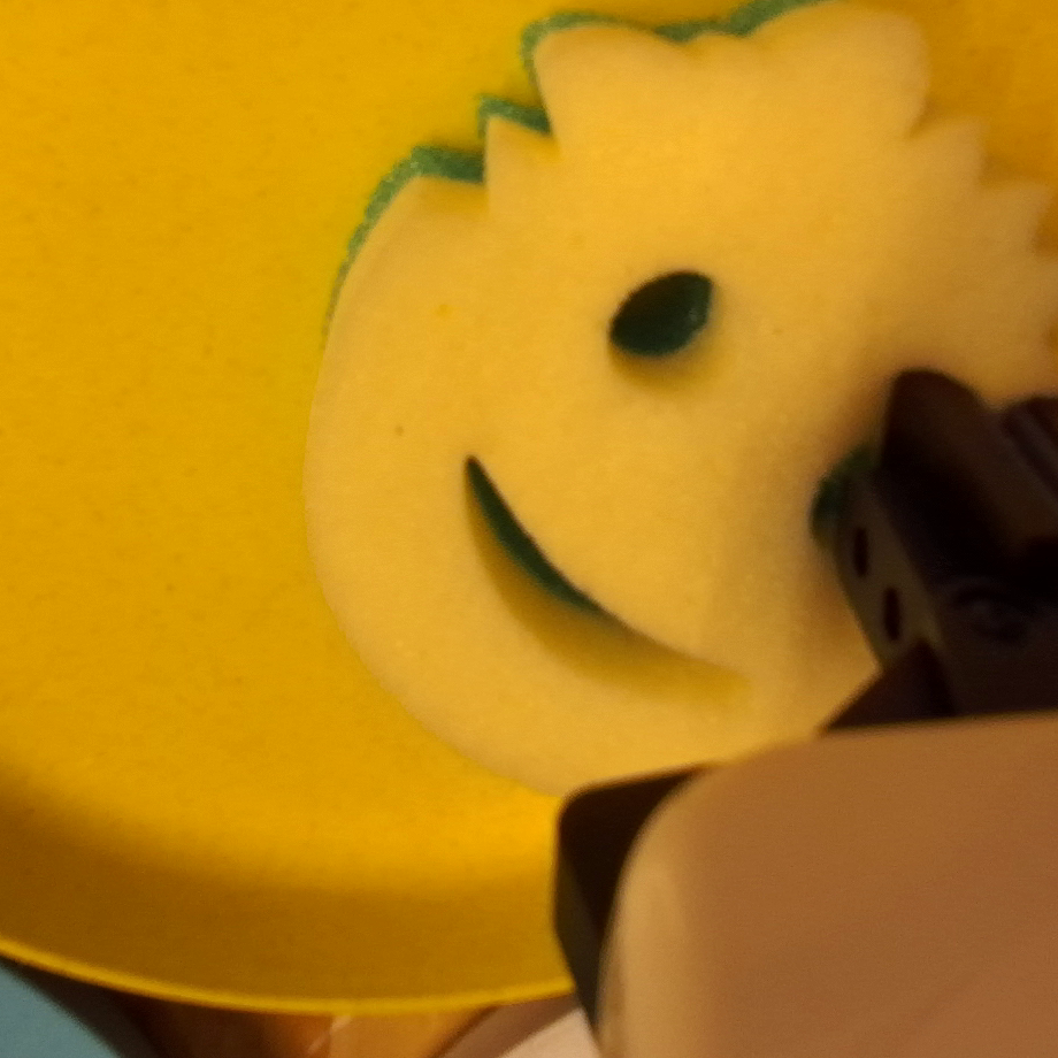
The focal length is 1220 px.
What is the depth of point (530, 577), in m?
0.17
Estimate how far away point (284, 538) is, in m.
0.19
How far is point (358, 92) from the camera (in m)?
0.16
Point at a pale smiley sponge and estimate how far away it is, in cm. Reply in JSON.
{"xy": [774, 171], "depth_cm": 14.1}
